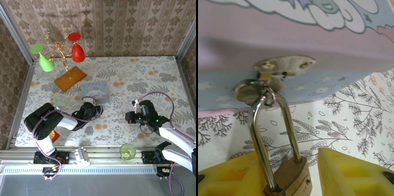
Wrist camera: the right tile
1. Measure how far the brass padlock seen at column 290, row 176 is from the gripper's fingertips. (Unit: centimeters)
That's about 1.1 centimeters.
